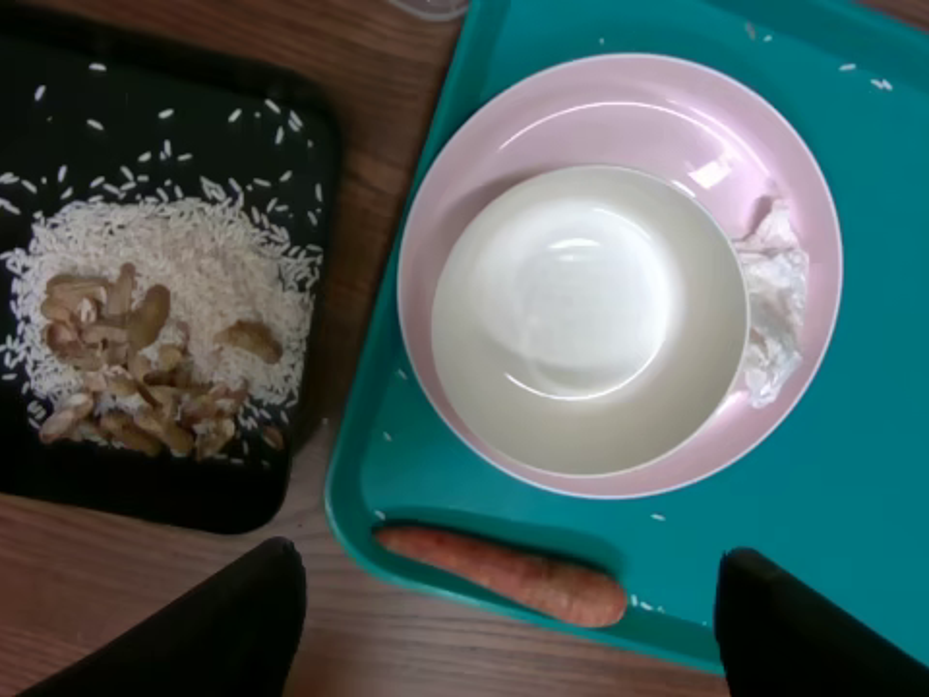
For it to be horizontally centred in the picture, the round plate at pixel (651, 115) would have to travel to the left.
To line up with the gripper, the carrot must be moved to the left in this image.
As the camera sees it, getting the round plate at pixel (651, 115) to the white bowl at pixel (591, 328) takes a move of 2.2 centimeters left, 8.7 centimeters down and 2.4 centimeters forward.
